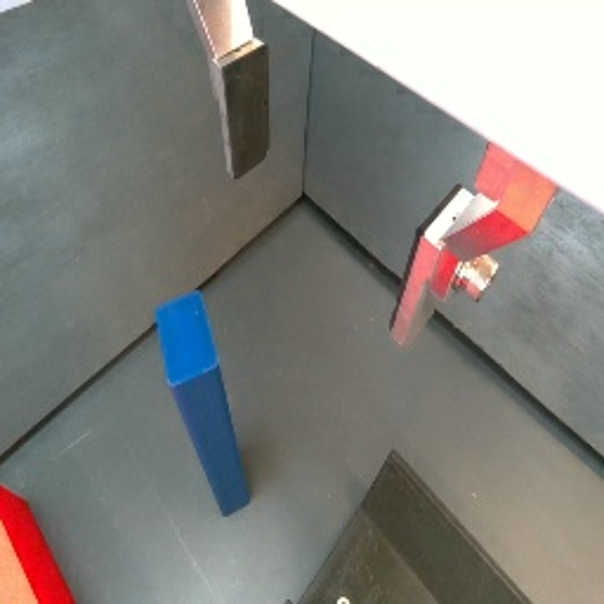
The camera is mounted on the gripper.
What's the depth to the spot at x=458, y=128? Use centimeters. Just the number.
31.8
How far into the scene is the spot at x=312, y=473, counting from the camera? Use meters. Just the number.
0.279
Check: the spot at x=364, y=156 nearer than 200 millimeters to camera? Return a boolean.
false
